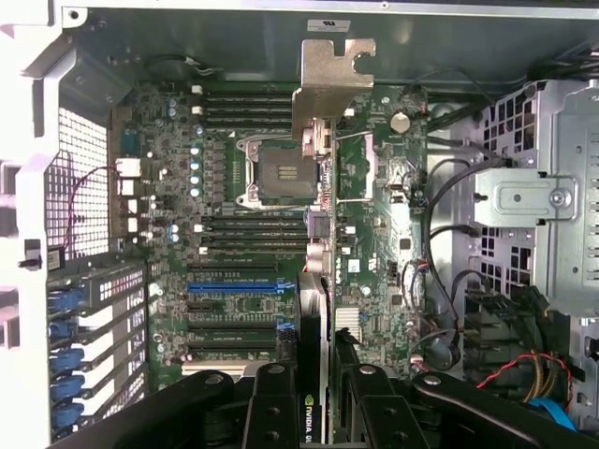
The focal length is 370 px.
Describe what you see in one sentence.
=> A black gripper holds a graphics card edge-on above the green motherboard of an open computer case, with cables and metal brackets on the right.
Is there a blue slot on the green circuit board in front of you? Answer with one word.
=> Yes
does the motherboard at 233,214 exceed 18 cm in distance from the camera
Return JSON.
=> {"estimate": true}
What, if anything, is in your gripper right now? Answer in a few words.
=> An NVIDIA graphics card
